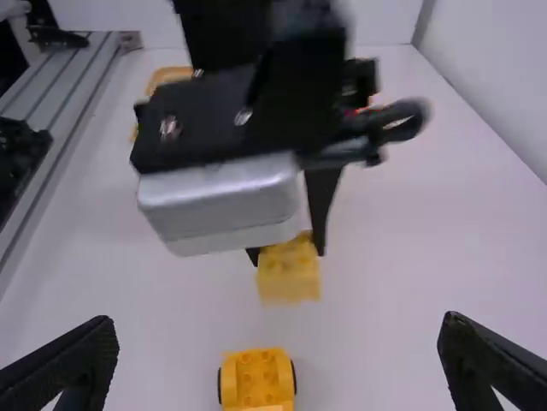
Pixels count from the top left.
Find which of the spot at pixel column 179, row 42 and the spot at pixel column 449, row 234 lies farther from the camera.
spot at pixel column 179, row 42
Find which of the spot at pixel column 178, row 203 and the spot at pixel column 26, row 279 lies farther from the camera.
spot at pixel column 26, row 279
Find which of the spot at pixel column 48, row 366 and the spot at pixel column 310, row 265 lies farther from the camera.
spot at pixel column 310, row 265
